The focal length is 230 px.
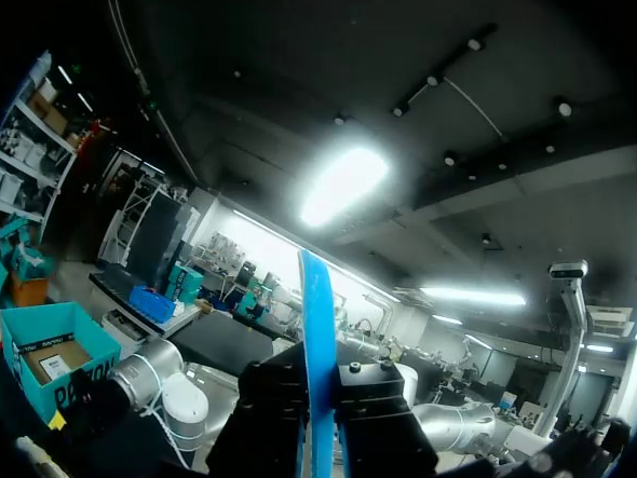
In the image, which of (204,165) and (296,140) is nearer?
(296,140)

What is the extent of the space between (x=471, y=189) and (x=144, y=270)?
9.111 ft

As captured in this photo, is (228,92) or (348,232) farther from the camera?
(348,232)

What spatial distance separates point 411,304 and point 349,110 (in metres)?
4.349

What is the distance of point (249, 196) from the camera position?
13.488 feet

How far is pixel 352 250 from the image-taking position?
14.390 ft

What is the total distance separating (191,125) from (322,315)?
3.549m

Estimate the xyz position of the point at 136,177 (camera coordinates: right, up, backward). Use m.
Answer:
(-3.475, 1.249, -3.227)

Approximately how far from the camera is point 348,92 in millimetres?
1551

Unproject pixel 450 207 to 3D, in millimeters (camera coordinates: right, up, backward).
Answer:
(1223, 308, -1856)

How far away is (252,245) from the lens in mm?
4329

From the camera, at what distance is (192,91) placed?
1.978m

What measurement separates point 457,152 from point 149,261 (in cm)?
270.4

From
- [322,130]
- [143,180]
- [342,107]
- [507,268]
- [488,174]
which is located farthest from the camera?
[143,180]

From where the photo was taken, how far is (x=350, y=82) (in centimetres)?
146.1

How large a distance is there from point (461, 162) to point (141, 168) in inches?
198.87

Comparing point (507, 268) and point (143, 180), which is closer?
point (507, 268)

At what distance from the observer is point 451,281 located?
3.447 metres

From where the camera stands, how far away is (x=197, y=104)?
2.183 meters

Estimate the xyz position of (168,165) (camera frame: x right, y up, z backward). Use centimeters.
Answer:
(-302.2, 154.0, -374.1)

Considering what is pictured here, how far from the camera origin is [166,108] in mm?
2337

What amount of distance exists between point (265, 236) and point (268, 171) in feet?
5.515

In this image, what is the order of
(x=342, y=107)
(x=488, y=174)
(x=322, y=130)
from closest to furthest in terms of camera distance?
(x=488, y=174) < (x=342, y=107) < (x=322, y=130)
